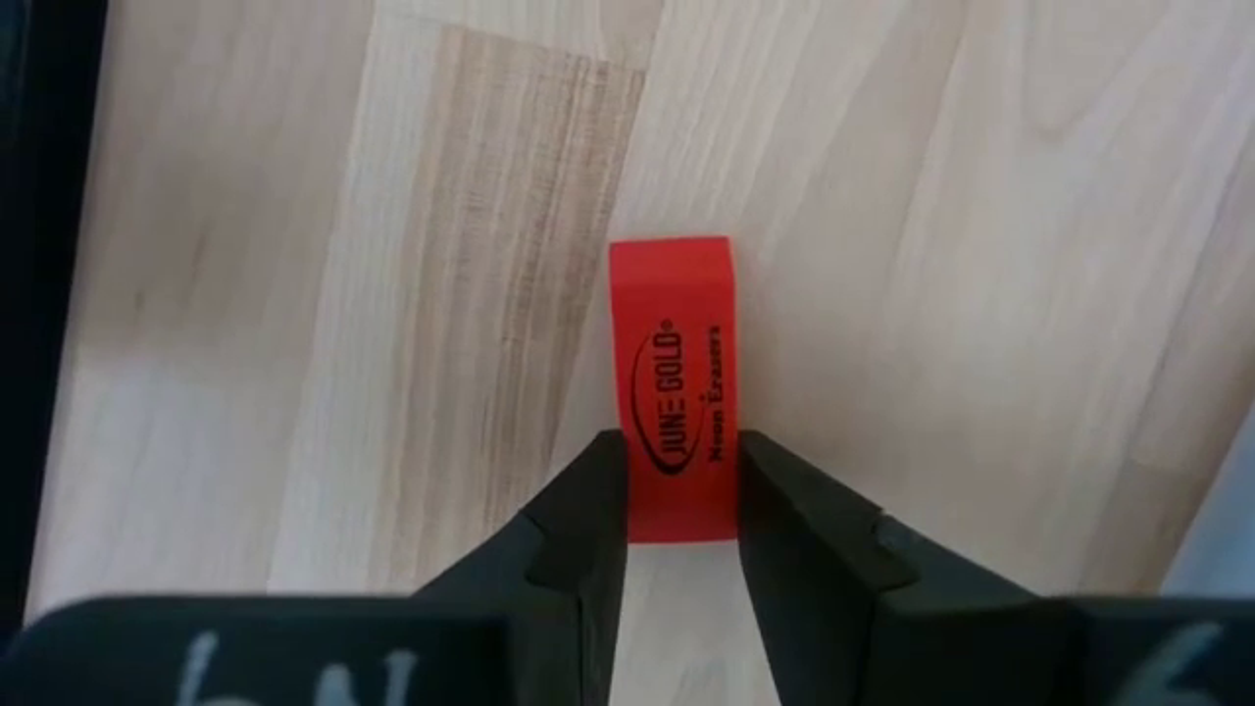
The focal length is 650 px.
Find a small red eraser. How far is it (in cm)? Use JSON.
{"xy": [673, 285], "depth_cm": 10.0}
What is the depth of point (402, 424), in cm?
11.5
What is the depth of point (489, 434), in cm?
11.4
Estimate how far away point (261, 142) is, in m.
0.11
